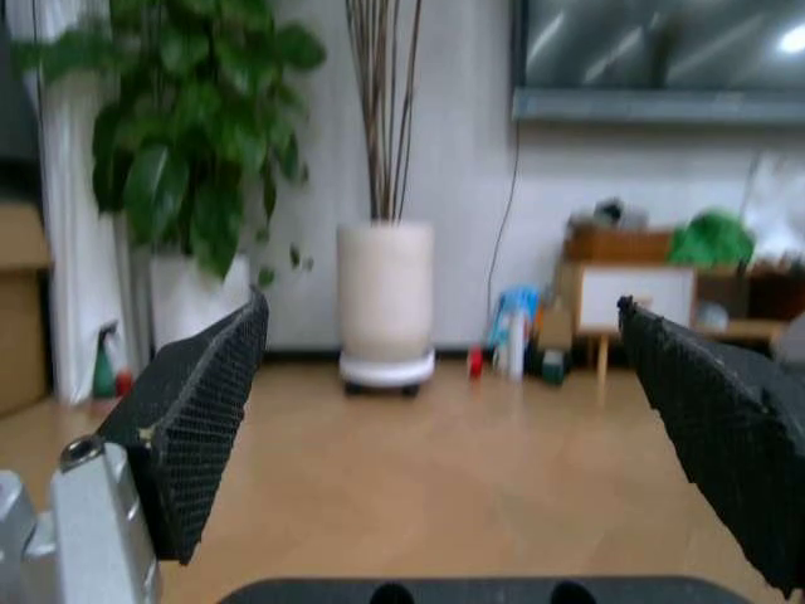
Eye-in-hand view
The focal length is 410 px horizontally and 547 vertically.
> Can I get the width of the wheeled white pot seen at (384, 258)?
Approximately 36cm.
